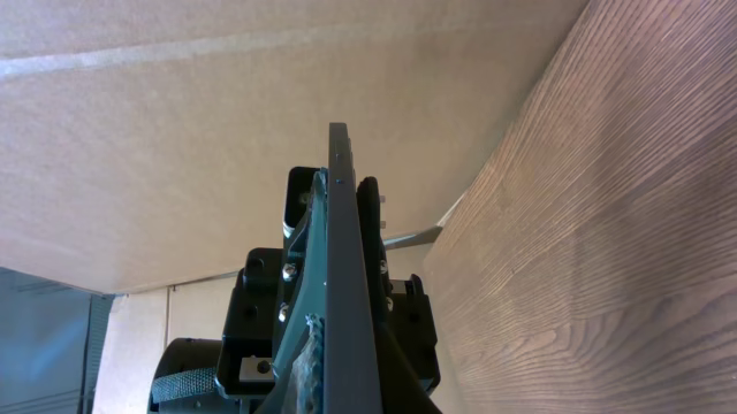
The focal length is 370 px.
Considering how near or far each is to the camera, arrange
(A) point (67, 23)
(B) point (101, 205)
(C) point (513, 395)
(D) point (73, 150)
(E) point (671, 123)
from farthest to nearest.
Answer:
(C) point (513, 395) → (B) point (101, 205) → (D) point (73, 150) → (E) point (671, 123) → (A) point (67, 23)

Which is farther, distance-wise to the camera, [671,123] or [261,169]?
[261,169]

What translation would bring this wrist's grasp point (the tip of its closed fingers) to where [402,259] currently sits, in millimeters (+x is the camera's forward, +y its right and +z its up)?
(971, 106, -119)

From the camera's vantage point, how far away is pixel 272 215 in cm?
63.0

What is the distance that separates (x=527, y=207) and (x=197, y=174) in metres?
0.425

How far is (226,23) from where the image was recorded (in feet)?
0.934

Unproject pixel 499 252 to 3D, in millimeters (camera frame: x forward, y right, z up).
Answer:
(583, 209, -74)

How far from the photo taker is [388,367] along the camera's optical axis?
6.9 centimetres

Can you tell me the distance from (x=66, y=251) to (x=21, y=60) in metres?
0.418

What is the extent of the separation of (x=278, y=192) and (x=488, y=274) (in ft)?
1.220

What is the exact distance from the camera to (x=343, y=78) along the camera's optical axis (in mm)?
369

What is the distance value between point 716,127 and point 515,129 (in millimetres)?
238

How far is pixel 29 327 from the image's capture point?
1719mm

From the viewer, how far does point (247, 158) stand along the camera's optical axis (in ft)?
1.484

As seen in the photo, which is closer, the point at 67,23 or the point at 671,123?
the point at 67,23

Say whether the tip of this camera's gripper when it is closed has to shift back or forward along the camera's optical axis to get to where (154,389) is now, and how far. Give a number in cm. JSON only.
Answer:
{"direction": "forward", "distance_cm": 11.6}

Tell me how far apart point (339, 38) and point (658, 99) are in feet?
0.869

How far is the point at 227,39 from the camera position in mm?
297

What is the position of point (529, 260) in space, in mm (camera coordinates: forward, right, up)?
(510, 224, -76)

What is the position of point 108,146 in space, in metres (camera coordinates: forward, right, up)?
(0.375, -0.259, 0.059)

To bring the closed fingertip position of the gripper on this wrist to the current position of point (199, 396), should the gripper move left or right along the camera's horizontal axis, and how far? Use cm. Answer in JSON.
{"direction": "left", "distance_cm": 9.4}

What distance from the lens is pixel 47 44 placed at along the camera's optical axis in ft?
0.867

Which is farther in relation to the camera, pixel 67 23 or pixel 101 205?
pixel 101 205

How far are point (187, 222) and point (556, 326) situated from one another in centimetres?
55.1

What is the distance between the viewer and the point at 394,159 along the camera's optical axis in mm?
544

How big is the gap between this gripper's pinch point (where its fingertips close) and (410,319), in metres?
0.105

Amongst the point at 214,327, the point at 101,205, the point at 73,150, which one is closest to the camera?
the point at 73,150
